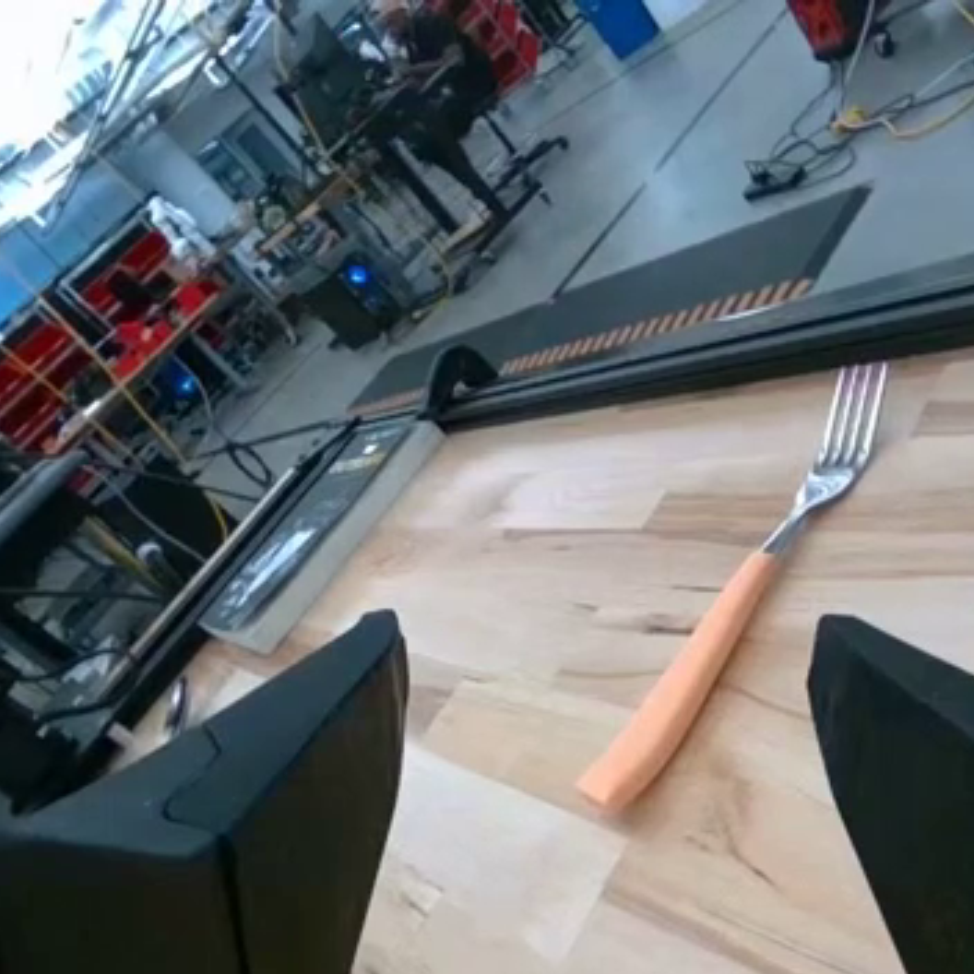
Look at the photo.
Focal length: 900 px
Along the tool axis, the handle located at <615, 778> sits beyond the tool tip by fifteen centimetres.
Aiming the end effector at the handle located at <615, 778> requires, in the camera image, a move down.
